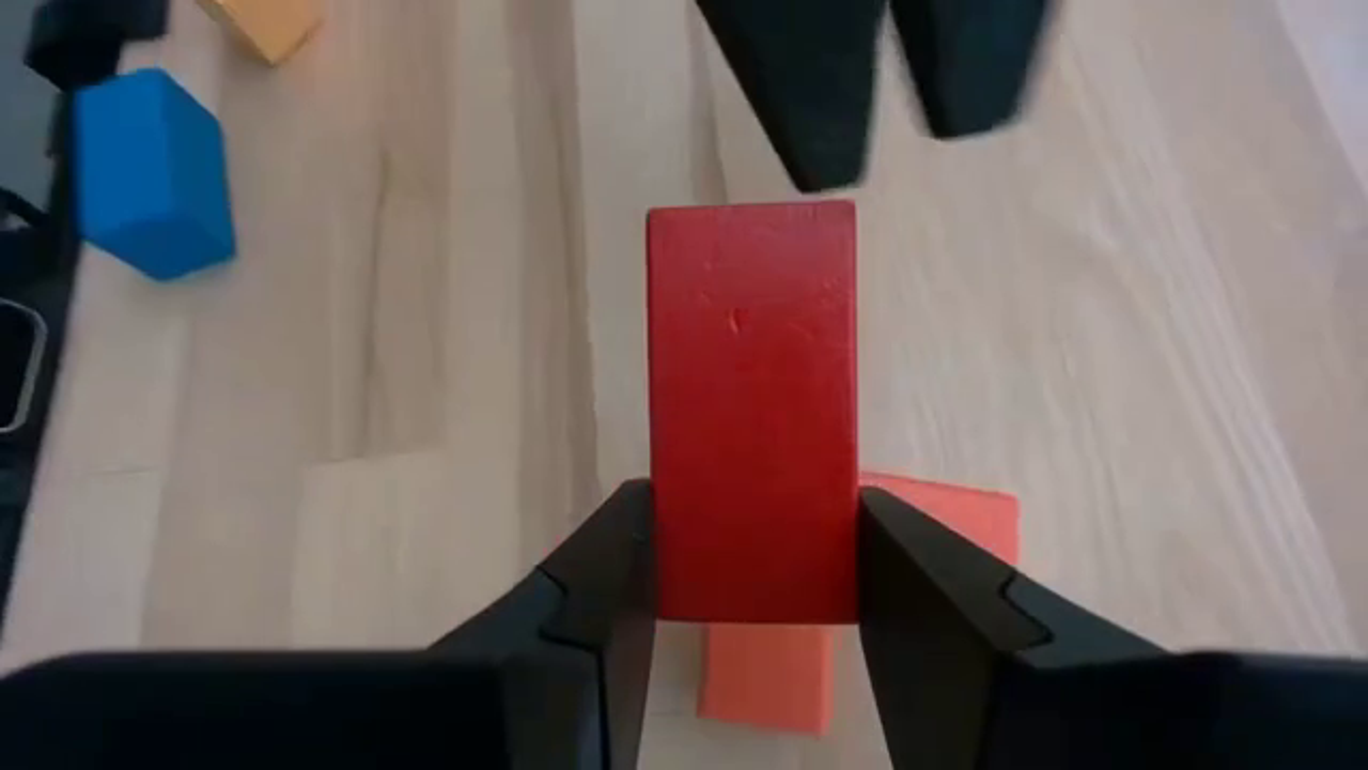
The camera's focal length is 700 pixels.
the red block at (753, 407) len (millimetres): 58
